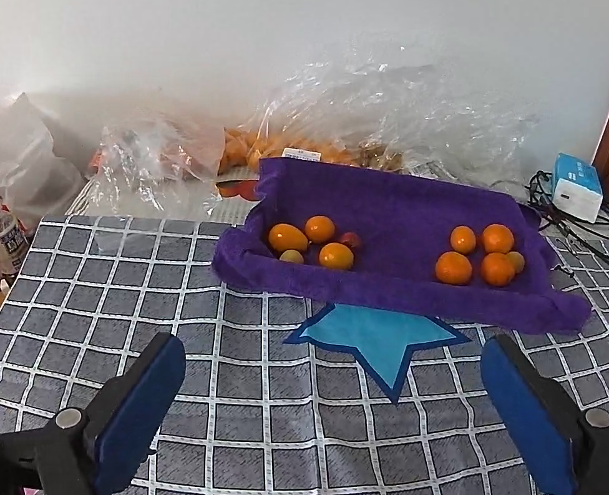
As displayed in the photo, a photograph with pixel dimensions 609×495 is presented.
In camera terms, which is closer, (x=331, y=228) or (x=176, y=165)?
(x=331, y=228)

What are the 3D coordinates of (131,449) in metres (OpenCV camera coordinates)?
(-0.042, 0.048, 0.076)

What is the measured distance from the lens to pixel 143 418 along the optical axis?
8.4 centimetres

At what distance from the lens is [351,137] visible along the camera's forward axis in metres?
0.566

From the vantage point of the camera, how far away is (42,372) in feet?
0.885

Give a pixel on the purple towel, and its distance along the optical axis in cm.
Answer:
[402, 203], 50.5 cm

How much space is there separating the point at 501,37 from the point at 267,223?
495 millimetres

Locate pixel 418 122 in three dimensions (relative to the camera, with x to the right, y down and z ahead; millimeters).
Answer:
(174, -193, 550)

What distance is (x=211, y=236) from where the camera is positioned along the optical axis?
1.405ft

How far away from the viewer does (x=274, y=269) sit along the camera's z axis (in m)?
0.363

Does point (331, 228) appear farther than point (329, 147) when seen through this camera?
No

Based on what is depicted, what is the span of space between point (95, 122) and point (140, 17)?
20.9 cm

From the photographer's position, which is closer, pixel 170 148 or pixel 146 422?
pixel 146 422

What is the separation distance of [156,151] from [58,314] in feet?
0.801

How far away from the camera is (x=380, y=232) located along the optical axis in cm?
45.5

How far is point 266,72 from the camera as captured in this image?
55.9cm

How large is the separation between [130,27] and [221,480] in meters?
0.625

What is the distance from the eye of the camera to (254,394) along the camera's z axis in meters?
0.292
